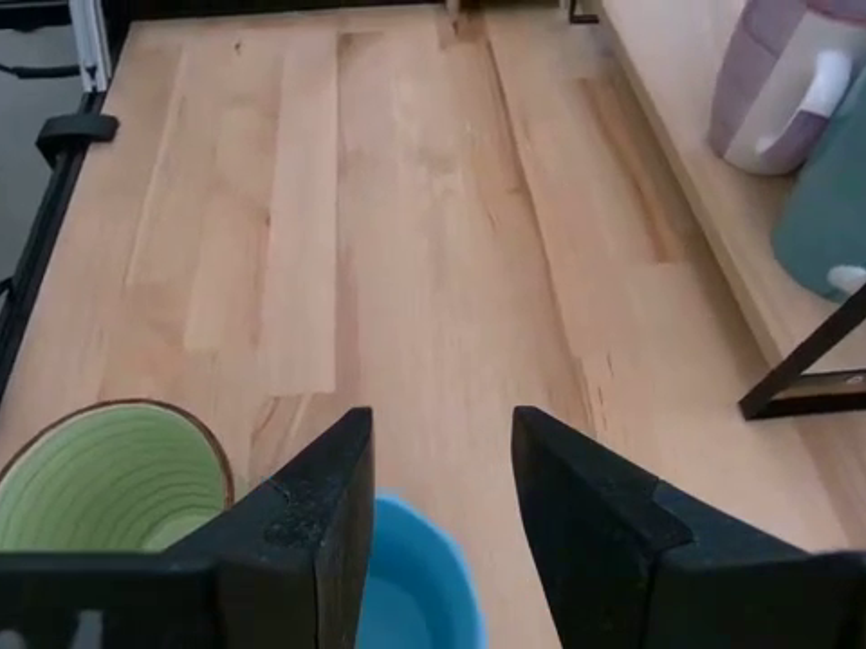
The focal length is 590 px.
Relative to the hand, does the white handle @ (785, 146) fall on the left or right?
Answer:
right
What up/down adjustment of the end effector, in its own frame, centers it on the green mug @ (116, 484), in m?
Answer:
down: 0.088 meters
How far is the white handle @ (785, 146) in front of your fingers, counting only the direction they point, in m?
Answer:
roughly 0.235 meters
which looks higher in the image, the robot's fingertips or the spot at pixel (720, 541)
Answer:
the robot's fingertips
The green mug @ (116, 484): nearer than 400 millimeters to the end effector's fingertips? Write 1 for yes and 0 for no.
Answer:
1
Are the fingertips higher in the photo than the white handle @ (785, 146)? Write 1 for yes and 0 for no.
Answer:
0
